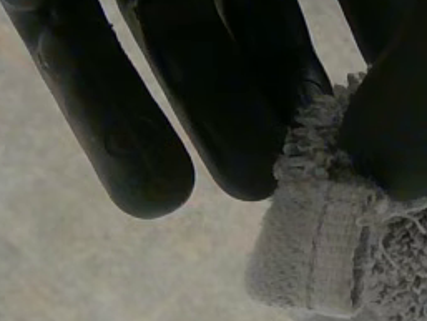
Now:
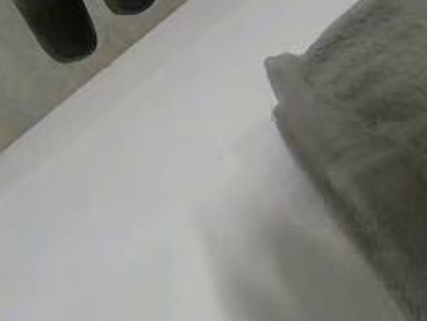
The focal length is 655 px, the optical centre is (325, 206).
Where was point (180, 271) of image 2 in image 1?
out of view
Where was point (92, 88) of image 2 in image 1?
out of view
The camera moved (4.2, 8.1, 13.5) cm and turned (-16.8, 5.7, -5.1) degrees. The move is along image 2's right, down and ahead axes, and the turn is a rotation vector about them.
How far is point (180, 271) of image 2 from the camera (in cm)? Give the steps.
Match in image 1: out of view, so can't triangulate
Depth ~ 25.6 cm
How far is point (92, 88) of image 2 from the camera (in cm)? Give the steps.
Match in image 1: out of view, so can't triangulate
Depth ~ 60.4 cm
